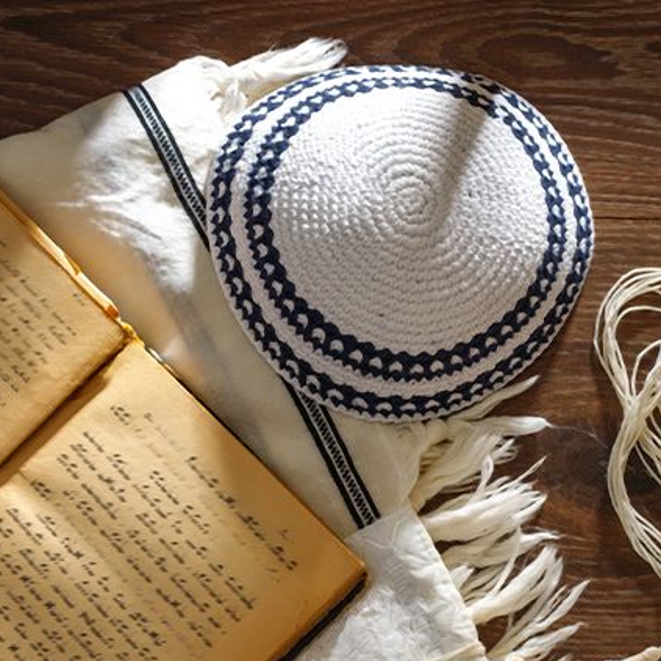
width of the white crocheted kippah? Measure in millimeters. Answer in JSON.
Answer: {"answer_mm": 168}
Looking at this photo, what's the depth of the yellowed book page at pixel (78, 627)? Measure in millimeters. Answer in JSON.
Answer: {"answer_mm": 878}
